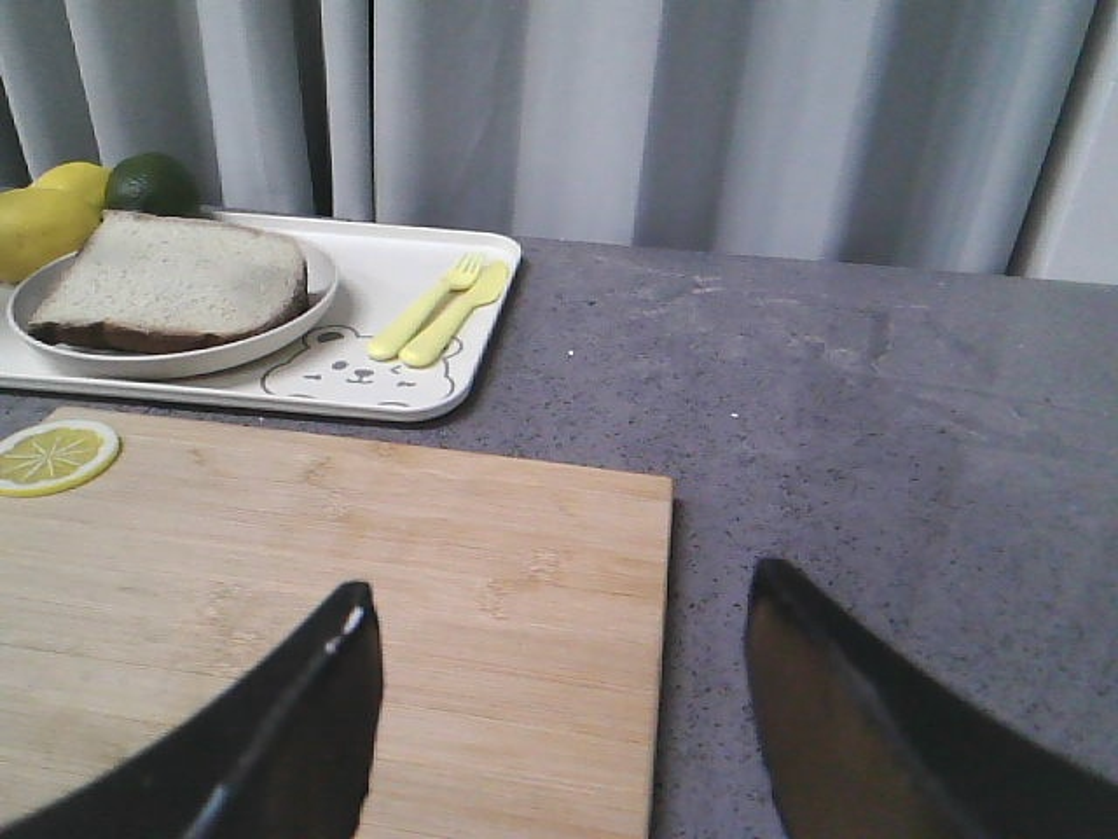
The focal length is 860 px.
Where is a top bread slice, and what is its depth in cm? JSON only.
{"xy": [158, 284], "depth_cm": 51.8}
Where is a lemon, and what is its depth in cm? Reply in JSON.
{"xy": [48, 458], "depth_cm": 41.5}
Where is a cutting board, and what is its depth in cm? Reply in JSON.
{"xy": [152, 577], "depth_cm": 35.7}
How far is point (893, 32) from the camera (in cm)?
62.6
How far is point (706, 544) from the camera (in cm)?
40.7
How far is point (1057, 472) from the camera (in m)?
0.46
